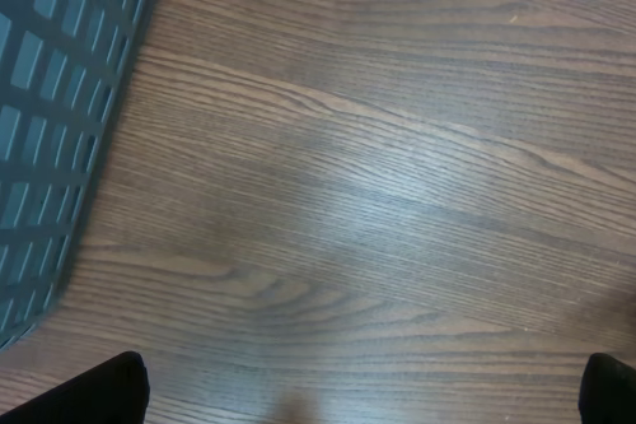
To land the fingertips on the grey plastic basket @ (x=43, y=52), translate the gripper 154 millimeters left, 62 millimeters up and 148 millimeters forward.
